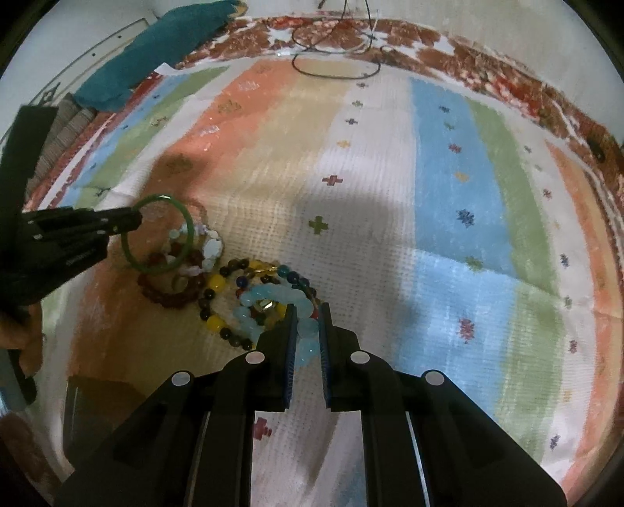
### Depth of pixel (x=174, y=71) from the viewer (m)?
roughly 0.44 m

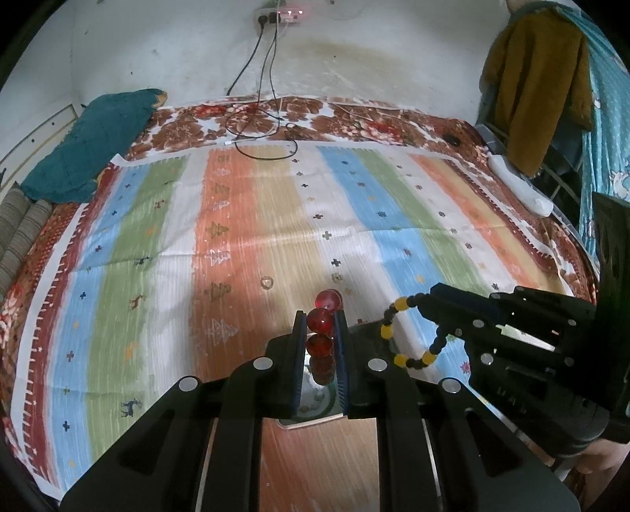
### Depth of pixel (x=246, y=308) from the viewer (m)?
roughly 0.31 m

